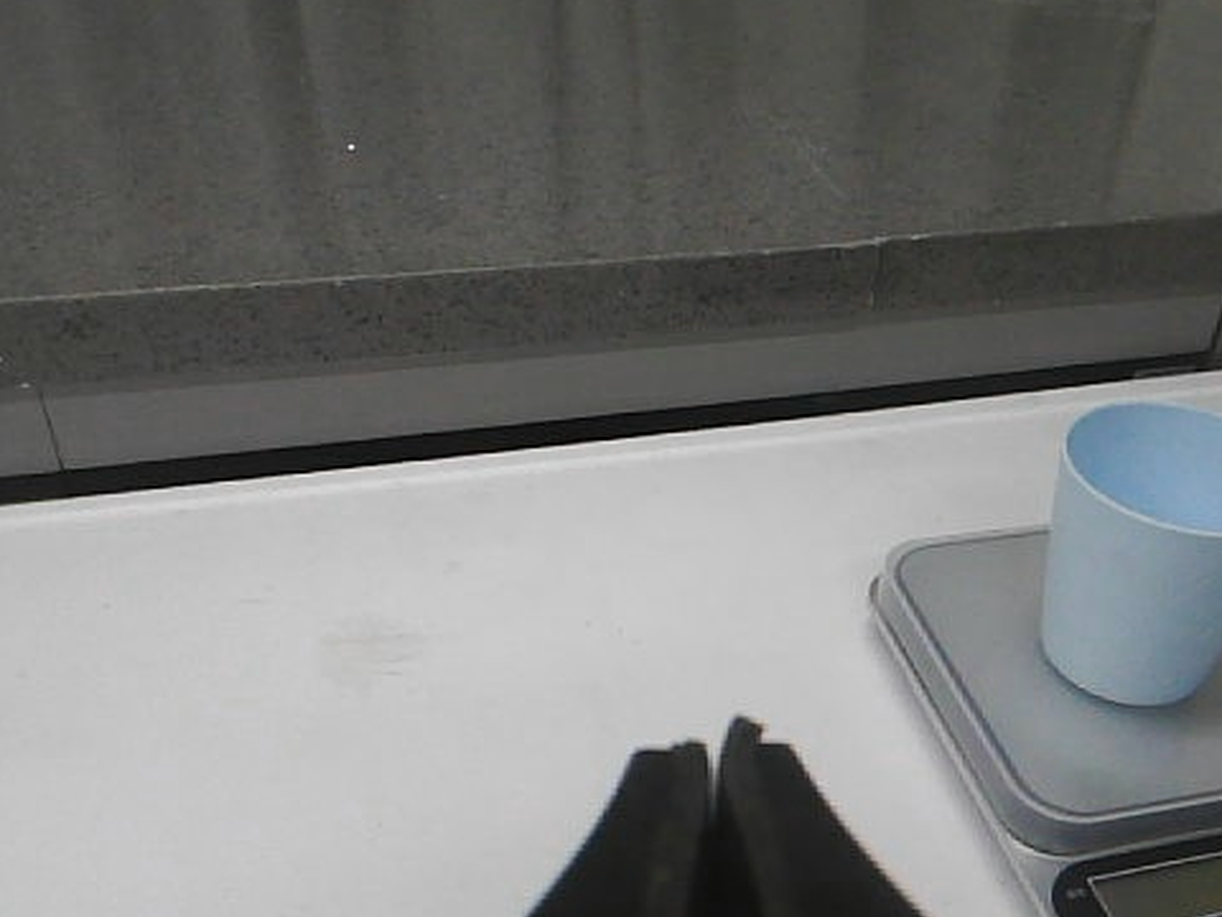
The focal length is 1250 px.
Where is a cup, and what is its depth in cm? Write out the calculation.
Pixel: (1179, 500)
Edges: (1078, 686), (1215, 413)
Size in pixels = √((1215 − 1078)² + (686 − 413)²) = 305 px
True size ≈ 10.1 cm
Depth = focal length × true size / size in pixels = 1250 × 10.1 / 305 = 41.4 cm
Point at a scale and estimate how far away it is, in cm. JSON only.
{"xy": [1220, 844], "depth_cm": 40.0}
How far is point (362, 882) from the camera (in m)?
0.394
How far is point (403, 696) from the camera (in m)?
0.459
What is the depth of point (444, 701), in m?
0.458
